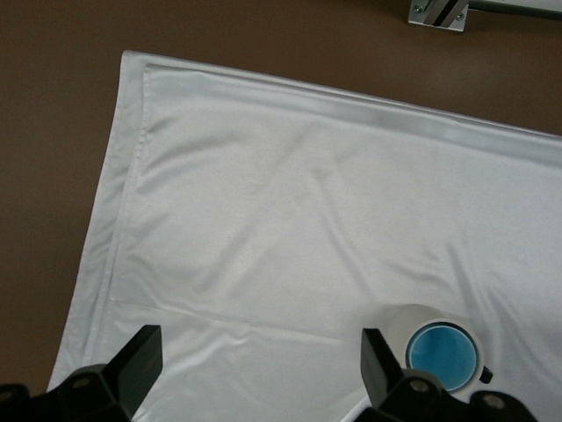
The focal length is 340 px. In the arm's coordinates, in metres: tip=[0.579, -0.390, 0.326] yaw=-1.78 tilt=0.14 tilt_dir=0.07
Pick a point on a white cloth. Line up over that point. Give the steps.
White cloth: at (272, 213)
Going straight down, the gripper lands at: (286, 268)
Error right in the image ~ -0.019 m
Error up in the image ~ 0.080 m
Image right, in the arm's axes = (cos(yaw), sin(yaw)) = (cos(-1.78), sin(-1.78)) = (-0.208, -0.978)
Image up, in the arm's axes = (-sin(yaw), cos(yaw)) = (0.978, -0.208)
Move = error right * image right + error up * image up = -0.019 * (-0.208, -0.978) + 0.080 * (0.978, -0.208) = (0.082, 0.002) m
Target = tip + move = (0.579, -0.390) + (0.082, 0.002) = (0.661, -0.388) m
Length of the move = sqrt(0.082**2 + 0.002**2) = 0.082 m
Lined up before moving (within 0.02 m)? 0.082 >= 0.02, so no
